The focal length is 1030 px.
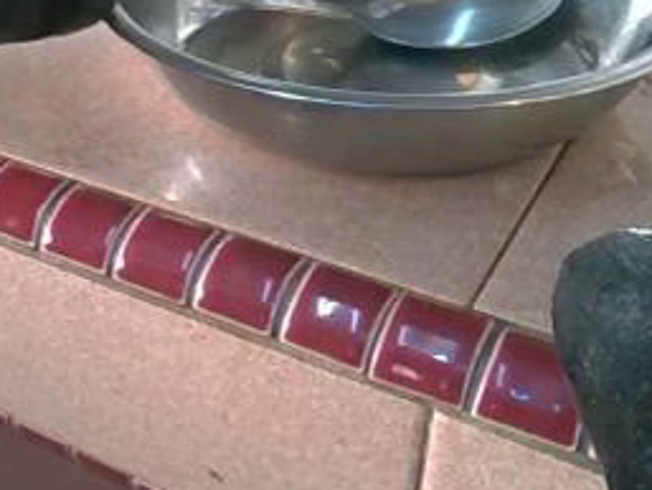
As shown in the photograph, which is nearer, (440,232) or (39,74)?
(440,232)

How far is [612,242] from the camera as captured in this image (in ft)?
0.33

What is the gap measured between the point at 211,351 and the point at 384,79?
3.78 inches

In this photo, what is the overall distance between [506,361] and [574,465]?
0.067 ft

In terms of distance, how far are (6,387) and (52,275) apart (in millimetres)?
51

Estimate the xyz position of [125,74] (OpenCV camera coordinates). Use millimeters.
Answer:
(-54, -47, 274)

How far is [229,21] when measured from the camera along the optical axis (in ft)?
0.90

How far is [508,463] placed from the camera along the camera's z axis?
19.2 centimetres

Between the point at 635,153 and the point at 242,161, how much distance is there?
9.0 cm

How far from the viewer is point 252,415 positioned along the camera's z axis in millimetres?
218

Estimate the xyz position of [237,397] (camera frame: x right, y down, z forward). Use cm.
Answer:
(-1.9, 3.2, 21.6)

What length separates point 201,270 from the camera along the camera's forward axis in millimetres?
211

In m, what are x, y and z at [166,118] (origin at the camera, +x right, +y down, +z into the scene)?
(-0.040, -0.032, 0.257)

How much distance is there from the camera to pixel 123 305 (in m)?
0.22

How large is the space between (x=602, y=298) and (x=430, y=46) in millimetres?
190

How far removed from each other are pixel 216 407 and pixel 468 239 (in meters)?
0.06

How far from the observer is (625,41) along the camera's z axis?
0.26 m

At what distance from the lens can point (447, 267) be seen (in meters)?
0.21

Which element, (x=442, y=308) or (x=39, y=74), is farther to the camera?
(x=39, y=74)

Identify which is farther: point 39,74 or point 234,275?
point 39,74

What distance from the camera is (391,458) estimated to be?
0.674 feet
